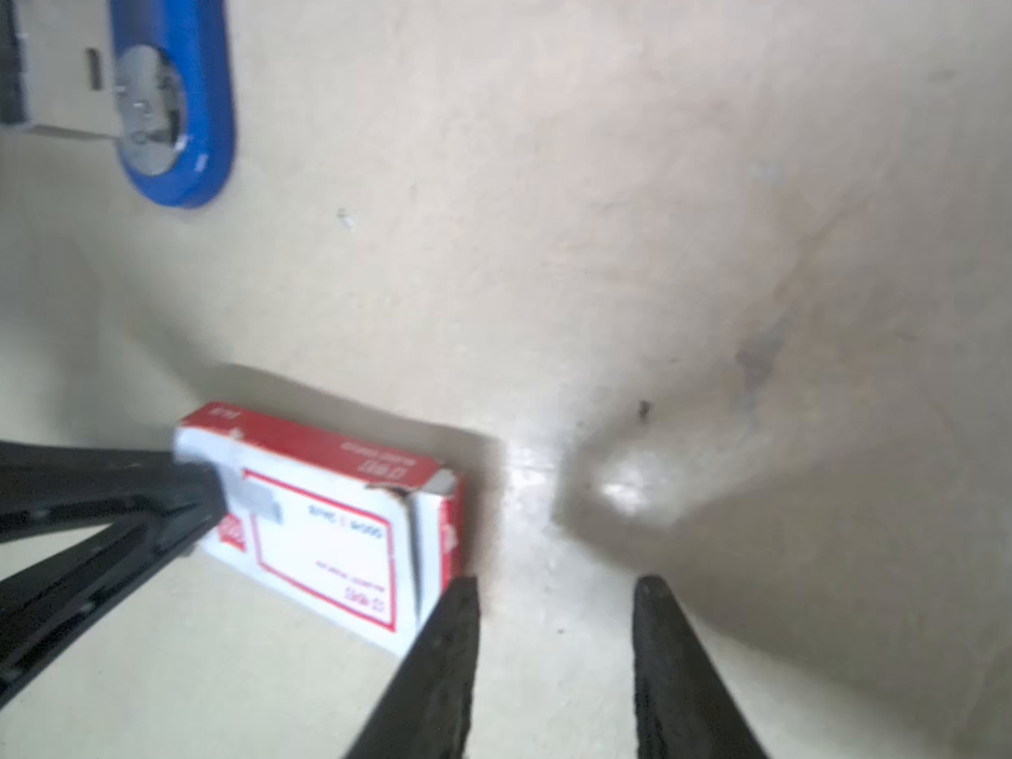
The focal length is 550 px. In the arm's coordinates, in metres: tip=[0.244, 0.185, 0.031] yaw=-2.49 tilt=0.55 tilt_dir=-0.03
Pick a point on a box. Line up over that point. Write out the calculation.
Box: pixel (340, 528)
Going straight down, the gripper lands at: (586, 563)
Offset right in the image ≈ -0.051 m
Offset up in the image ≈ 0.002 m
Image right, in the arm's axes = (cos(yaw), sin(yaw)) = (cos(-2.49), sin(-2.49)) = (-0.795, -0.606)
Image up, in the arm's axes = (-sin(yaw), cos(yaw)) = (0.606, -0.795)
Move = offset right × image right + offset up × image up = -0.051 × (-0.795, -0.606) + 0.002 × (0.606, -0.795) = (0.042, 0.029) m
Goal = tip + move = (0.244, 0.185) + (0.042, 0.029) = (0.286, 0.214) m
Distance to move = √(0.042² + 0.029²) = 0.051 m
Already lined up (within 0.02 m)? 0.051 ≥ 0.02, so no
